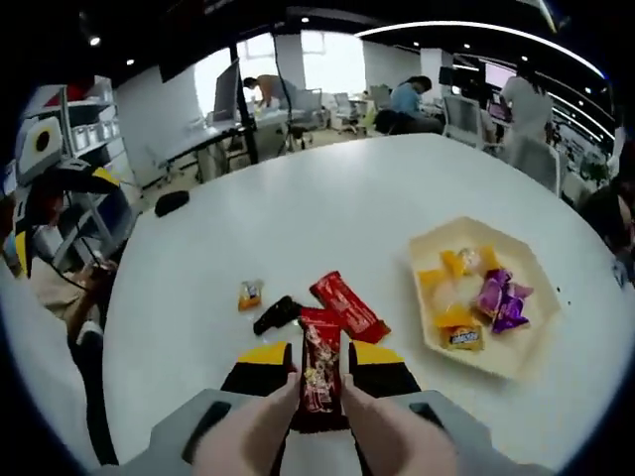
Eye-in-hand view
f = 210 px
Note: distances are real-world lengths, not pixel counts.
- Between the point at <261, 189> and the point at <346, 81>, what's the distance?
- About 5363 mm.
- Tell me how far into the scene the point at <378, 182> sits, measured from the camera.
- About 384 mm.
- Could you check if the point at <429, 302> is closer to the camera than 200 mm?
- Yes.
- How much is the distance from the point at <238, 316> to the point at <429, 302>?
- About 181 mm.
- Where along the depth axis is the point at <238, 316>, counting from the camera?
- About 193 mm.
